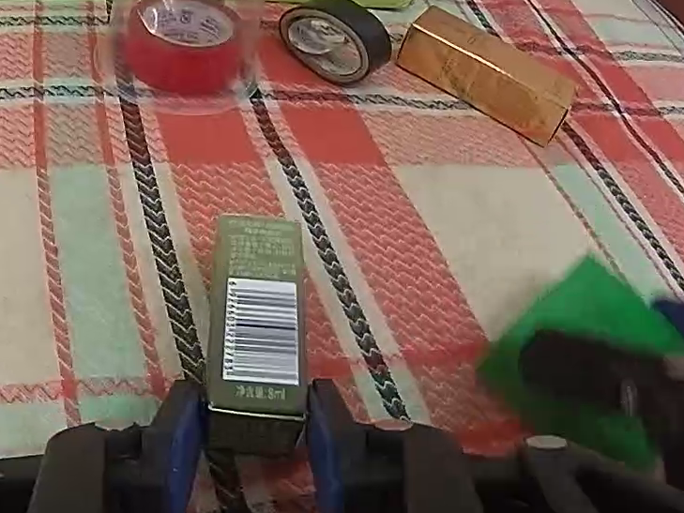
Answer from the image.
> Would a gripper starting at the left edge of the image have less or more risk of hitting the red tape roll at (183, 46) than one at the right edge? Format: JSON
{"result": "more"}
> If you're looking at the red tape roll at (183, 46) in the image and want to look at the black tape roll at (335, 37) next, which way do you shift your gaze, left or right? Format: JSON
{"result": "right"}
